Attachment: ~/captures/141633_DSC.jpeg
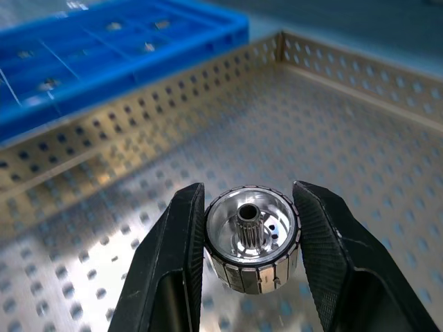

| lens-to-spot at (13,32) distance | 13.5 inches. |
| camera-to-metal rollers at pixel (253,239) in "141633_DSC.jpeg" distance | 3.4 inches. |
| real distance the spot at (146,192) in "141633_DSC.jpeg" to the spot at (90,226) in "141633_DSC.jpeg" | 1.8 inches. |
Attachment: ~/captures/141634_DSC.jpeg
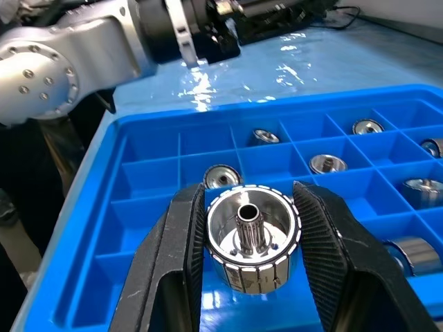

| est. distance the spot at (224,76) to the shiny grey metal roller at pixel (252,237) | 17.9 inches. |
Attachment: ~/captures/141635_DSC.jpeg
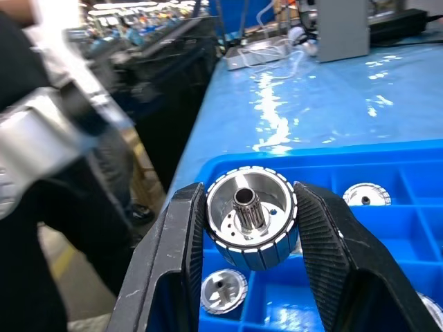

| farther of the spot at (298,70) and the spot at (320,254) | The spot at (298,70). |
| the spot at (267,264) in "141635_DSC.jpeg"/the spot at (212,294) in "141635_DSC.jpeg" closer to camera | The spot at (267,264) in "141635_DSC.jpeg". |
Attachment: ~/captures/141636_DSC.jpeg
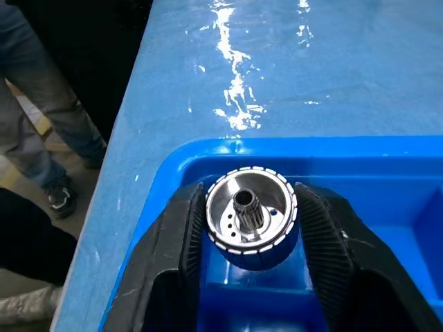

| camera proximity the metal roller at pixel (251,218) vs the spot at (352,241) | The spot at (352,241). |
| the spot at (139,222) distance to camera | 5.2 inches. |
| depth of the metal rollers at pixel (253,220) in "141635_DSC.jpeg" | 3.5 inches. |
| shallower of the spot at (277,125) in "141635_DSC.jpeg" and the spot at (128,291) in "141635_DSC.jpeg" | The spot at (128,291) in "141635_DSC.jpeg". |
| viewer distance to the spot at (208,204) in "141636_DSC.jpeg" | 3.8 inches. |
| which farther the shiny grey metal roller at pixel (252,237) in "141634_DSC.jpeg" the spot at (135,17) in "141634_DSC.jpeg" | The spot at (135,17) in "141634_DSC.jpeg". |
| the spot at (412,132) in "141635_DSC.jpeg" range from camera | 12.5 inches. |
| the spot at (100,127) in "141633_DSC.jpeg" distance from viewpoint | 9.2 inches. |
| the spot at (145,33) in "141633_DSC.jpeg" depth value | 14.3 inches. |
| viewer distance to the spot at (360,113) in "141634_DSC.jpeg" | 11.1 inches. |
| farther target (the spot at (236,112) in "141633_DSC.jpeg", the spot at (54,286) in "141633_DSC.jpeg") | The spot at (236,112) in "141633_DSC.jpeg". |
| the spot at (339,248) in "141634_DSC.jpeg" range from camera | 2.6 inches. |
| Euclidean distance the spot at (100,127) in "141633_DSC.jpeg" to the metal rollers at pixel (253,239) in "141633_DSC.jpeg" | 7.6 inches. |
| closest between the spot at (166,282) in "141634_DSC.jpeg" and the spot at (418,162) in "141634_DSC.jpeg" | The spot at (166,282) in "141634_DSC.jpeg". |
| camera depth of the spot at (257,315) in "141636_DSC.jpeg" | 5.1 inches. |
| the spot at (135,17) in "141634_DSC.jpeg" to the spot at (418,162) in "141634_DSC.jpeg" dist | 9.5 inches. |
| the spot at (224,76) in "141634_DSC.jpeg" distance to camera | 19.7 inches. |
